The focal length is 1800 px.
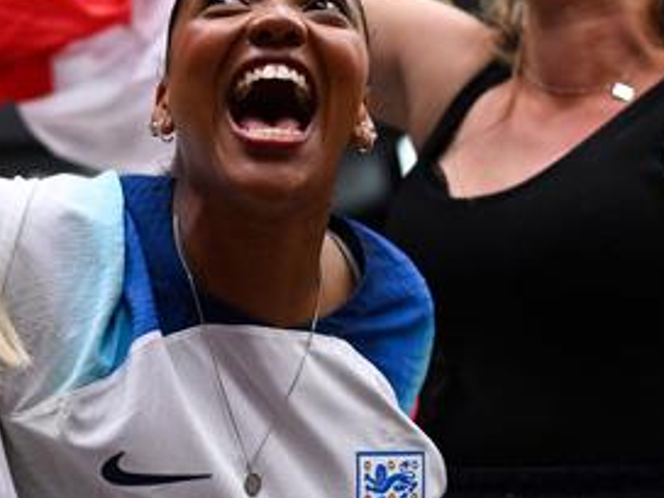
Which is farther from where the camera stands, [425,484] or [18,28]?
[18,28]

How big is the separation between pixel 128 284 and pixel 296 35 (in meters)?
0.35

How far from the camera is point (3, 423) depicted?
2018 millimetres

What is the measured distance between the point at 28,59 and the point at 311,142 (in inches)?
84.1

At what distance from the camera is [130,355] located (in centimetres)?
199

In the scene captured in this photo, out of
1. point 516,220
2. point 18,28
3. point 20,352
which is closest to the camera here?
point 20,352

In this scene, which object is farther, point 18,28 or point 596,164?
point 18,28

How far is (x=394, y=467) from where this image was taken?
2.07m

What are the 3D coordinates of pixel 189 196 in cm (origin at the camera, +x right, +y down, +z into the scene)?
(-17, -6, 215)

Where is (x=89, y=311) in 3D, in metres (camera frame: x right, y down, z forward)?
(-0.28, 0.07, 2.04)

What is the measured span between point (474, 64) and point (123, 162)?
116 centimetres

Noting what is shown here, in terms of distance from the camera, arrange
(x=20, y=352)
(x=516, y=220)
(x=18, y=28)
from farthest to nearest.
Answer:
1. (x=18, y=28)
2. (x=516, y=220)
3. (x=20, y=352)

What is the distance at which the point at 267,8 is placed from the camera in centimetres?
212

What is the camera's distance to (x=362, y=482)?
2046mm

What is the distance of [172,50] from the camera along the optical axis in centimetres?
217

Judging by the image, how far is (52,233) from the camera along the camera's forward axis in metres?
2.13

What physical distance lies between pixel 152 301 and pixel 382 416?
0.97ft

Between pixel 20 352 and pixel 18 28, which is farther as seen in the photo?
pixel 18 28

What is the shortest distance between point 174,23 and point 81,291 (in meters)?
0.37

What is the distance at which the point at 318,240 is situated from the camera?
6.98 ft

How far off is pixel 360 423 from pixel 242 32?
0.47 meters

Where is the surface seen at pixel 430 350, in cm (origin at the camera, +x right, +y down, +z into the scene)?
(12, 13, 228)

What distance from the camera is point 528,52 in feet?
9.04
